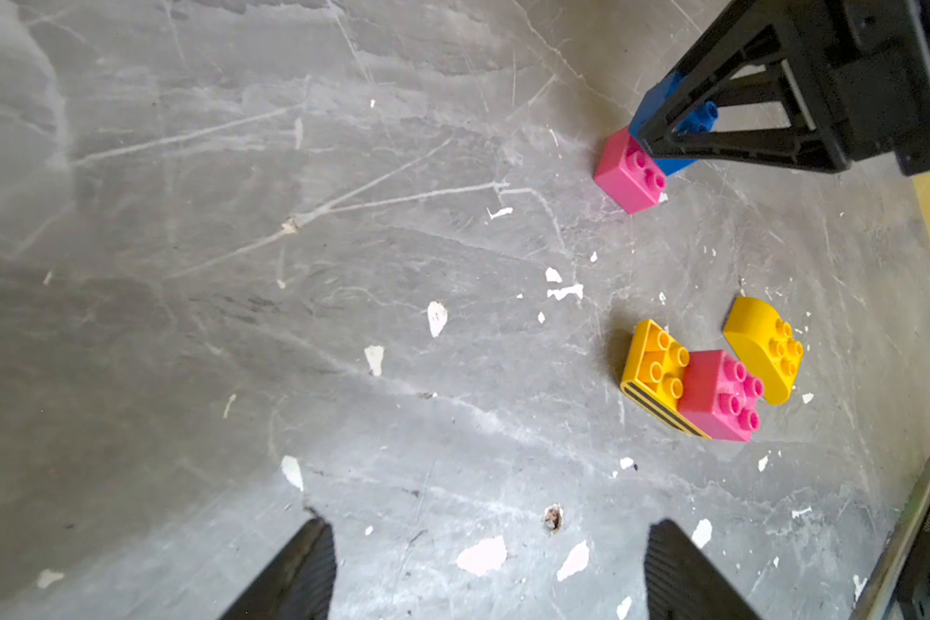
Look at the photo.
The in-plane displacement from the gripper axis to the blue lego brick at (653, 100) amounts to 8.2 cm right and 6.1 cm up.
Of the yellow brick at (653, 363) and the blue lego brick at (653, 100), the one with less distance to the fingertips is the yellow brick.
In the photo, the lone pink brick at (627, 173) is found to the right of the gripper.
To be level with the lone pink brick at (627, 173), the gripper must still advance 17.3 cm.
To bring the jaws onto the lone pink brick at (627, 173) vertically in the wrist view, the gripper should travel 2.8 cm up.
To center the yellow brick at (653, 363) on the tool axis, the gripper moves 8.0 cm right and 4.1 cm down.
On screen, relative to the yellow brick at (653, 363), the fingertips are lower.
